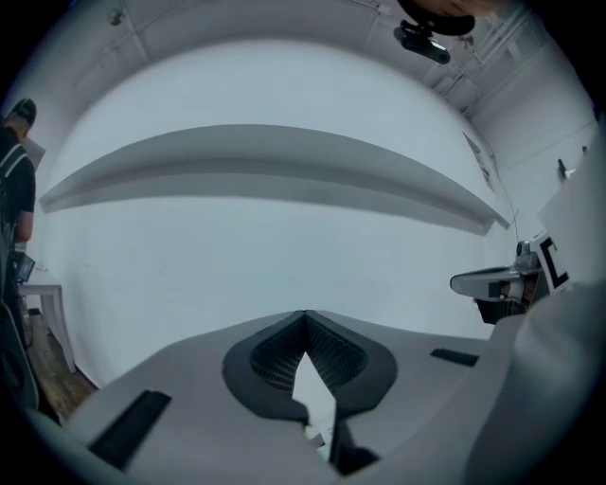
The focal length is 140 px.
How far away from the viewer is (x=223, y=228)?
0.434 meters

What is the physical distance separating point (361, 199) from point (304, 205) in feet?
0.749

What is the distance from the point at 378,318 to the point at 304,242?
396mm

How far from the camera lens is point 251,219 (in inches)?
17.82

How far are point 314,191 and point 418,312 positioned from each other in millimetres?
668

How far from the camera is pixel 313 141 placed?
402 mm

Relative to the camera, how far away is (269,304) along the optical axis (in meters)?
0.417

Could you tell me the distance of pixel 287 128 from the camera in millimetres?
355

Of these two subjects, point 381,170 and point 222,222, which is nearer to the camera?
point 222,222

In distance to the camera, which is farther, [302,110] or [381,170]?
[381,170]

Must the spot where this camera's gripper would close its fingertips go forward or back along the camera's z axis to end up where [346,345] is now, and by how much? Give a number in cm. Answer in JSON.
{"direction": "back", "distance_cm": 5.2}

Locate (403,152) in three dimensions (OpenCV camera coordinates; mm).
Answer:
(360, -322, 403)

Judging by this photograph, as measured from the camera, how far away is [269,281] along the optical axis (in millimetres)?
429

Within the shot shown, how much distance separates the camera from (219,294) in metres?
0.399

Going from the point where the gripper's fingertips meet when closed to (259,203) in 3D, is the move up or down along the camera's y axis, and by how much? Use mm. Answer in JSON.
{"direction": "up", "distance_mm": 186}

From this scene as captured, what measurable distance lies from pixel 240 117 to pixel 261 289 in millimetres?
536

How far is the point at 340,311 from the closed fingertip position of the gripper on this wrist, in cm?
39.6

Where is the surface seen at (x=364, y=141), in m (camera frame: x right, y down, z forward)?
(0.192, -0.320, 0.380)

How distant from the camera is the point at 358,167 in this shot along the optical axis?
0.502 meters

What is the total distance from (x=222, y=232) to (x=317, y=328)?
1.482ft

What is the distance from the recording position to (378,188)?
0.546 meters

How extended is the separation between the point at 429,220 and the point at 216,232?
926mm

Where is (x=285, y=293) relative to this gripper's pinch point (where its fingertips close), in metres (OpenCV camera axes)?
(-0.064, 0.106, 0.321)

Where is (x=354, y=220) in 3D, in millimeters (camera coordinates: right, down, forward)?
(187, -81, 505)
